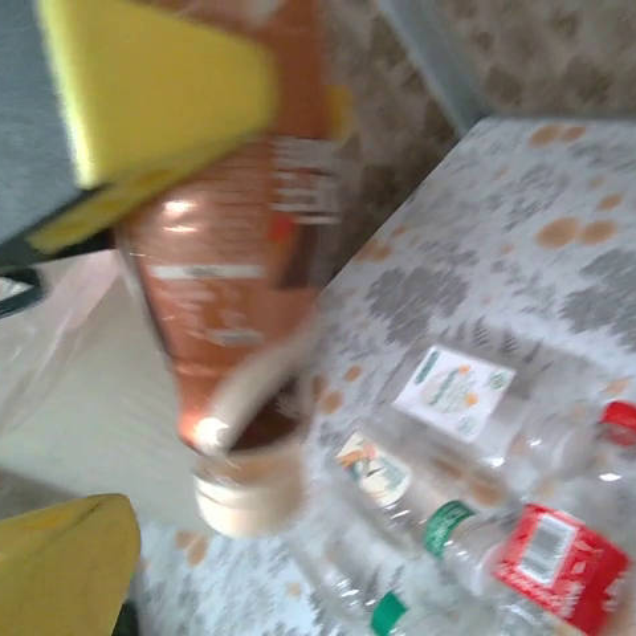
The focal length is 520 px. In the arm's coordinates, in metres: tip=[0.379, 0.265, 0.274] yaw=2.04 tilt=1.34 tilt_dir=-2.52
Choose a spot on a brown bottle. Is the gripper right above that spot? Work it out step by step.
Brown bottle: at (237, 252)
Going straight down, the gripper lands: below the image
Gap right in the image: about -0.016 m
Gap up in the image: about 0.052 m
Image right, in the arm's axes = (cos(yaw), sin(yaw)) = (cos(2.04), sin(2.04)) = (-0.452, 0.892)
Image up, in the arm's axes = (-sin(yaw), cos(yaw)) = (-0.892, -0.452)
Move = gap right * image right + gap up * image up = -0.016 * (-0.452, 0.892) + 0.052 * (-0.892, -0.452) = (-0.039, -0.038) m
Goal = tip + move = (0.379, 0.265) + (-0.039, -0.038) = (0.340, 0.227) m
Length of the move = sqrt((-0.039)^2 + (-0.038)^2) = 0.054 m
Lined up (within 0.02 m)? 0.054 >= 0.02, so no
